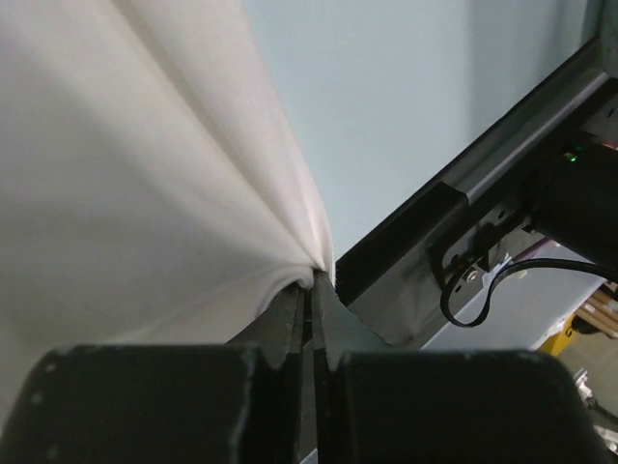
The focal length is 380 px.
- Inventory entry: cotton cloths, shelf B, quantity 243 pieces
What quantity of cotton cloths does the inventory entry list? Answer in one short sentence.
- The entry lists 243 pieces.
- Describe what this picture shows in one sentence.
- A dark gripper pinches a piece of white fabric above a pale surface, with a dark frame and a black cable to the right.
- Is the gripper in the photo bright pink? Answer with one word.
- No
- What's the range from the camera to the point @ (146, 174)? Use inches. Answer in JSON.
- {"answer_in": 3.9}
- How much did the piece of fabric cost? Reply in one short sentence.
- I can't tell its price from the photo.
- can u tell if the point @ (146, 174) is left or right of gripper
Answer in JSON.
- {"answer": "left"}
